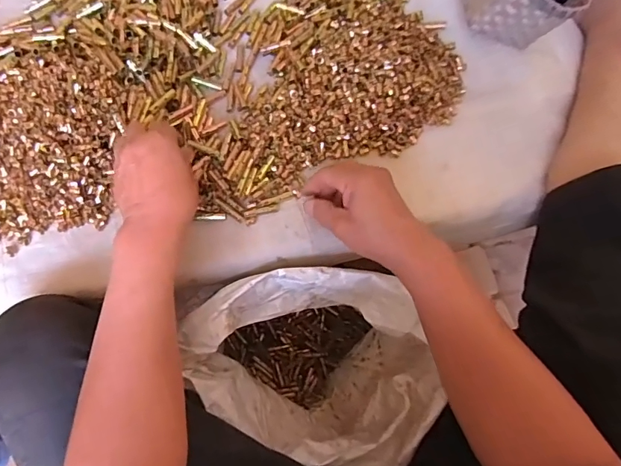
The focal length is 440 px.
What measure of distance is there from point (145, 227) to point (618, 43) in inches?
24.09

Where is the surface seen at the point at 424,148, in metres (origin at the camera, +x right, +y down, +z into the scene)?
(0.136, -0.105, 0.565)

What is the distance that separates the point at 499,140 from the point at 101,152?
0.476 m

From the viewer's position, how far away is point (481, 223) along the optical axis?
56.4 centimetres

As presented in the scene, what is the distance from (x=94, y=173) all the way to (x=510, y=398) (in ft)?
1.551

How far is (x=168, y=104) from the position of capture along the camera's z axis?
0.519 m

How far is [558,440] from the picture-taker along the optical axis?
0.385 metres

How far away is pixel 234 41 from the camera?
0.580 m

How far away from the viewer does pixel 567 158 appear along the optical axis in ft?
1.830

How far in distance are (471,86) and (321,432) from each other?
0.515 m

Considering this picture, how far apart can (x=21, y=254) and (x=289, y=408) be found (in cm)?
40.0

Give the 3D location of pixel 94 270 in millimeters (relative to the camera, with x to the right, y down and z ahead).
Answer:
(-235, 41, 455)

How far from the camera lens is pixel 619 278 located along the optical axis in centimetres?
44.2

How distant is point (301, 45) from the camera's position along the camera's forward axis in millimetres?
571

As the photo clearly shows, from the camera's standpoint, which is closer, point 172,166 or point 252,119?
point 172,166

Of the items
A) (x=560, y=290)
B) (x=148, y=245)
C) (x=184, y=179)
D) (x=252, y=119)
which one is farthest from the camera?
(x=252, y=119)

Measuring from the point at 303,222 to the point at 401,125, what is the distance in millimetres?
172

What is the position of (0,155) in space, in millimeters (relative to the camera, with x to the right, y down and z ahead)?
(-354, -88, 465)

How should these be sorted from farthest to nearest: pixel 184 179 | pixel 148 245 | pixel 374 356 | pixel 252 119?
pixel 374 356, pixel 252 119, pixel 184 179, pixel 148 245

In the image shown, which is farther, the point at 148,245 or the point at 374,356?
the point at 374,356

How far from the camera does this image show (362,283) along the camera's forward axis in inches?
19.96

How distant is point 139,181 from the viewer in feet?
1.284

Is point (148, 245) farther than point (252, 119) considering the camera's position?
No
